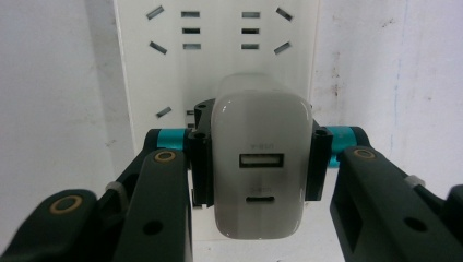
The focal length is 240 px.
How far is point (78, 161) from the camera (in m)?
0.146
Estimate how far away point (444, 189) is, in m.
0.169
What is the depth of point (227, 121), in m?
0.076
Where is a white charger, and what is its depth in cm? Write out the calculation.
Pixel: (261, 121)
Endpoints: (213, 156), (308, 156)
Size in pixels = 308 - 213 = 95 px
Physical size ≈ 3.3 cm
Distance = focal length · physical size / size in pixels = 240 · 3.3 / 95 = 8.3 cm
